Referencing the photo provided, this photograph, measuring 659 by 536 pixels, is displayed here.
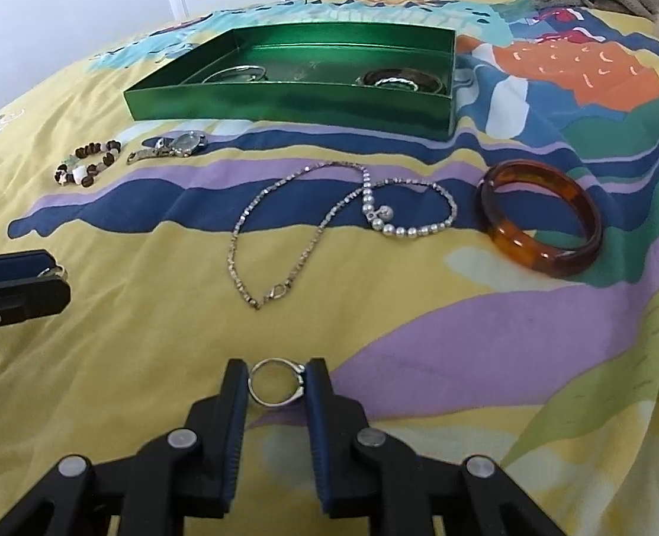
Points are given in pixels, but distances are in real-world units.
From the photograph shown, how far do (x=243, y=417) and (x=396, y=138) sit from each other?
0.204 m

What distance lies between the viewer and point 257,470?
0.336ft

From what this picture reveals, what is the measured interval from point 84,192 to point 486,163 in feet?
0.930

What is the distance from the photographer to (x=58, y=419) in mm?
117

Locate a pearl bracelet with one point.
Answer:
(411, 211)

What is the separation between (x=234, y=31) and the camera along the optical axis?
0.417 meters

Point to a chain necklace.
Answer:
[282,228]

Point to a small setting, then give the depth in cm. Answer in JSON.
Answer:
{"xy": [275, 381], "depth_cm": 12.7}

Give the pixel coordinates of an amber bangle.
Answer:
(541,217)

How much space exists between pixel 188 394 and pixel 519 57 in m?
0.407

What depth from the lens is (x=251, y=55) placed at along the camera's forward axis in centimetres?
40.6

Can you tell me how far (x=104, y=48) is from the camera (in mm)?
867

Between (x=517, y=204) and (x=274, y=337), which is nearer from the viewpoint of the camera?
(x=274, y=337)

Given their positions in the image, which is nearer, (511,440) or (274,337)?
(511,440)

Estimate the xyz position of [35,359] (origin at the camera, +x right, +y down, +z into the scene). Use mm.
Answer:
(-151, 48, 139)

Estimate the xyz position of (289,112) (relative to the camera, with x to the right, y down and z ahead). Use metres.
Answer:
(-0.027, -0.118, 0.258)

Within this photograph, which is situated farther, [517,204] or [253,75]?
[253,75]

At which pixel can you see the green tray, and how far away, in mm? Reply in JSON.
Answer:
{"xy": [282, 101], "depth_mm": 253}

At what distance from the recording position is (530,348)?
0.124 metres

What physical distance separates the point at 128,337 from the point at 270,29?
17.20 inches

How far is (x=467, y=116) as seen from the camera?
0.232 metres

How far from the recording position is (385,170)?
0.680 feet
